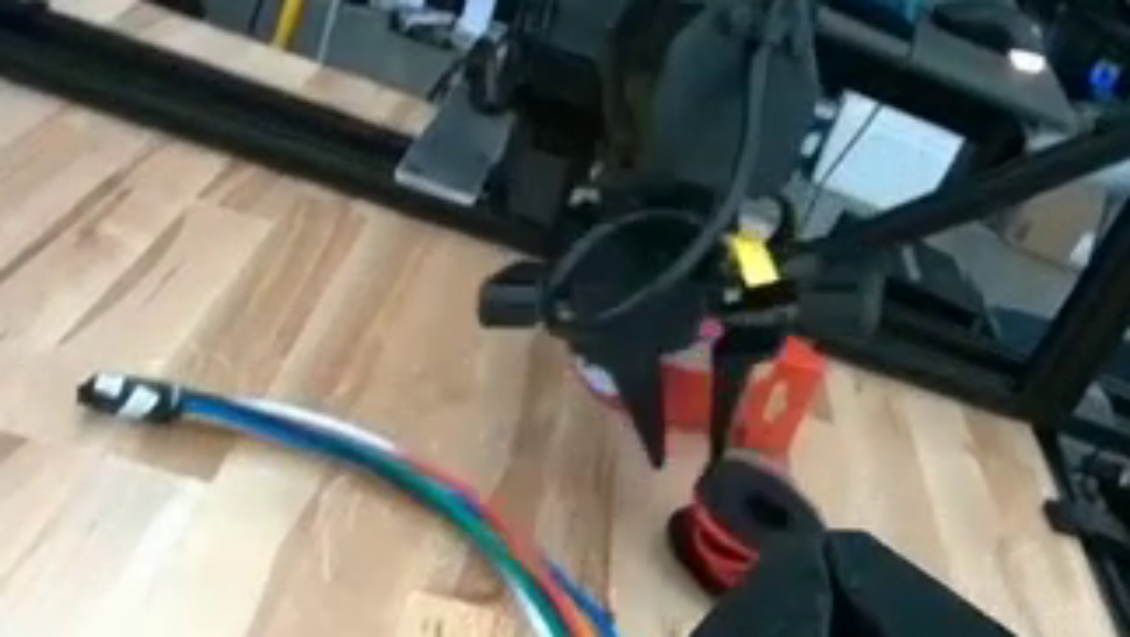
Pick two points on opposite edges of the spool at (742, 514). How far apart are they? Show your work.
Physical size ≈ 6.4 cm
Edges: (673, 552), (793, 487)
Size in pixels = √((793 - 673)² + (552 - 487)²) = 136 px
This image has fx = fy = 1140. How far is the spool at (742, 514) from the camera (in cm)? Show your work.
Depth = focal length × physical size / size in pixels = 1140 × 6.4 / 136 = 53.6 cm
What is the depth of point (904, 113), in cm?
107.3
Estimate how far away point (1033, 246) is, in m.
3.414
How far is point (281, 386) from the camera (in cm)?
52.2
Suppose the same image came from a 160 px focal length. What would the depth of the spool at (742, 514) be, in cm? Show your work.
Depth = focal length × physical size / size in pixels = 160 × 6.4 / 136 = 7.5 cm
